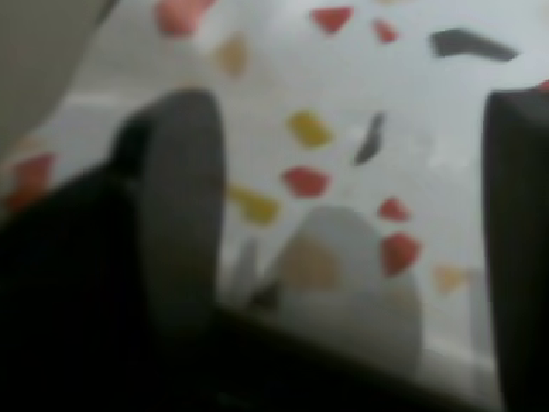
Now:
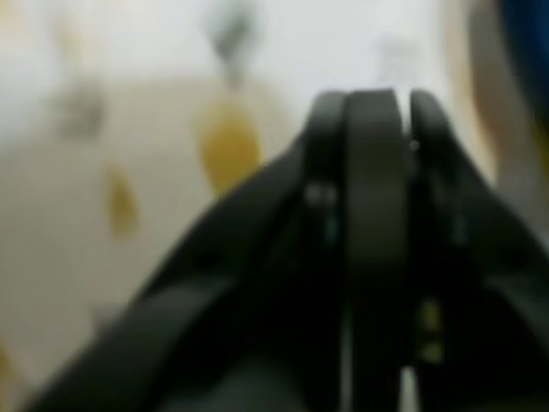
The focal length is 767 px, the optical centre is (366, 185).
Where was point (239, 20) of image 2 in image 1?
out of view
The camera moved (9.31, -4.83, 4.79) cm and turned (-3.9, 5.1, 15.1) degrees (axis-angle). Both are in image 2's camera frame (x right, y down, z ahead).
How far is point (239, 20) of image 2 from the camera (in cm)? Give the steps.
Match in image 1: out of view, so can't triangulate
Estimated depth ≈ 13.7 cm
